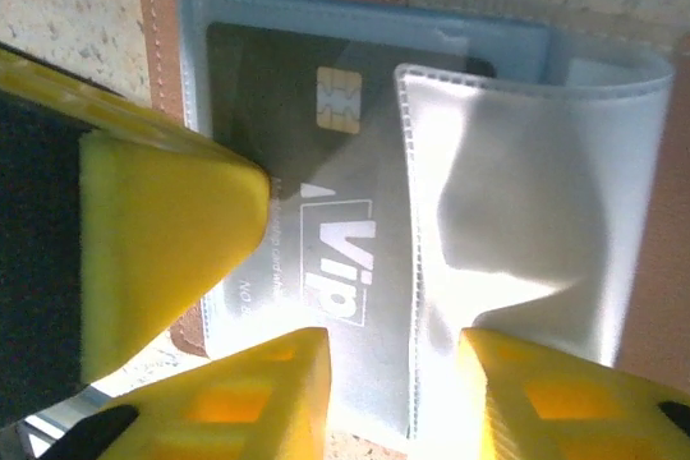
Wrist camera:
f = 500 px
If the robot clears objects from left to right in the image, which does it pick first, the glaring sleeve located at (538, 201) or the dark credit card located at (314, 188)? the dark credit card
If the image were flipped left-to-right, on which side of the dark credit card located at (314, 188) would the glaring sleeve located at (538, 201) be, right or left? left
